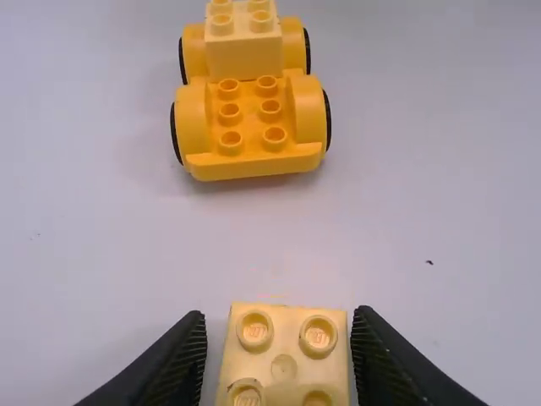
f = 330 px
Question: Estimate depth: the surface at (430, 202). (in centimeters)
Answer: Approximately 13.2 centimeters

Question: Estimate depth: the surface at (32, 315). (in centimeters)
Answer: Approximately 10.9 centimeters

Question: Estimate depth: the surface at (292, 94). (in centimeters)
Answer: Approximately 12.2 centimeters

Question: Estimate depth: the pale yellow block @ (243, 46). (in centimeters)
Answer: Approximately 13.2 centimeters

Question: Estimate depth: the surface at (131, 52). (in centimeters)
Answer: Approximately 19.2 centimeters

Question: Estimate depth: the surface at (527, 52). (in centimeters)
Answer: Approximately 18.9 centimeters

